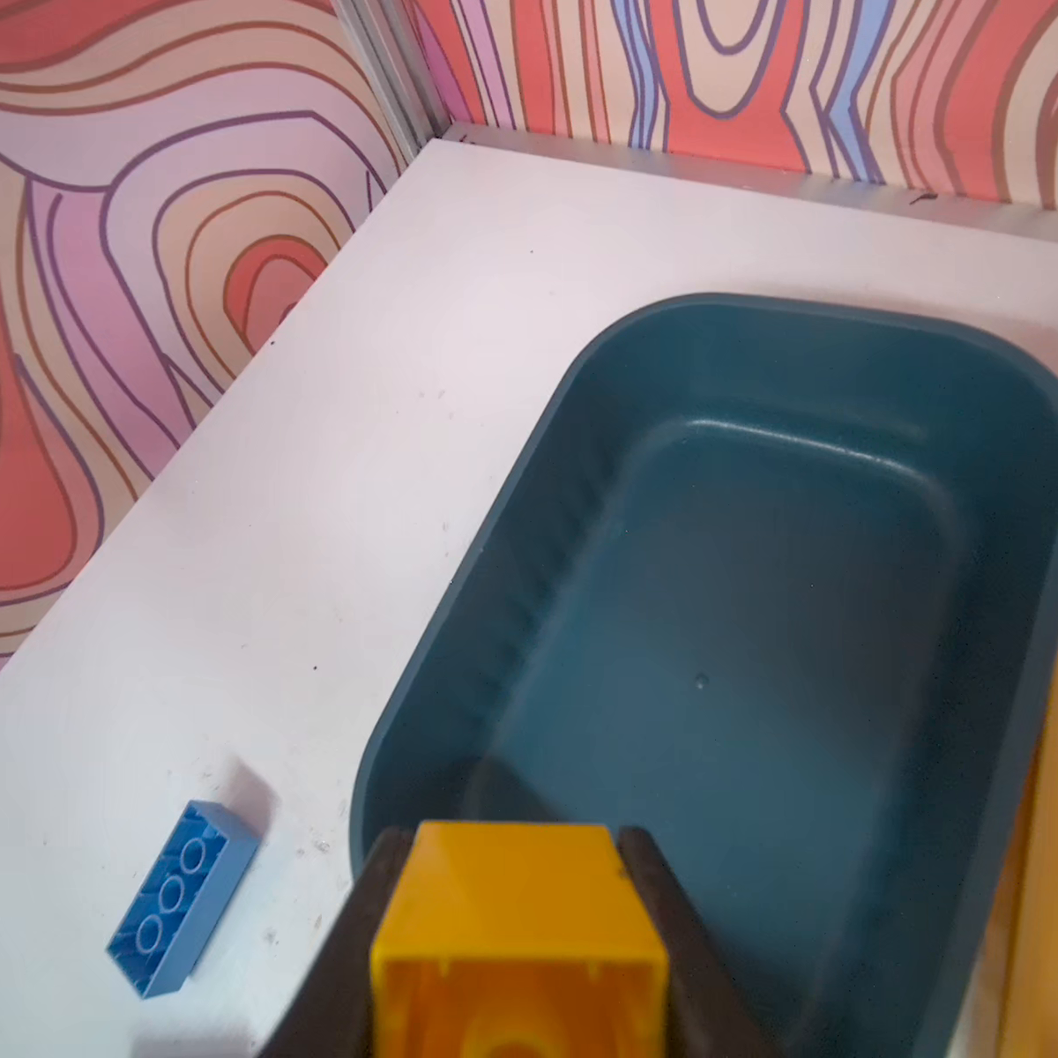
1. narrower than 0.07 m, the light blue studded plastic brick near (177, 905)?
Yes.
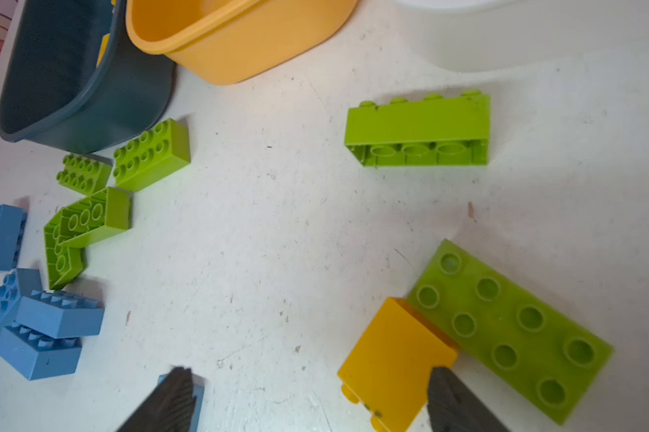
2. narrower than 0.05 m, the green lego near (155, 154)?
Yes.
